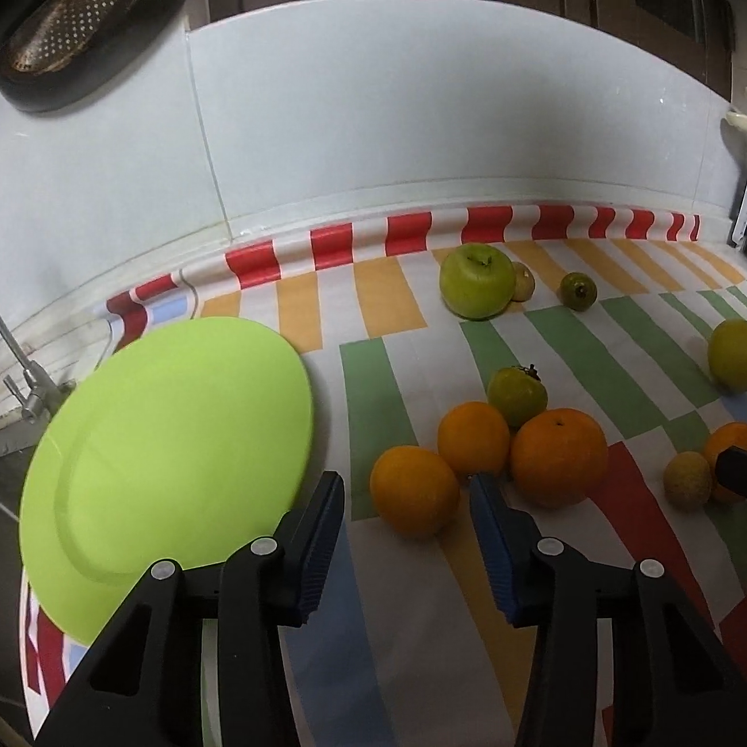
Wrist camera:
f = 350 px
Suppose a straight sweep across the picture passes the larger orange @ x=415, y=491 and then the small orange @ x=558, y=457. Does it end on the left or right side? right
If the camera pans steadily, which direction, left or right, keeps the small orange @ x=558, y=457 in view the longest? right
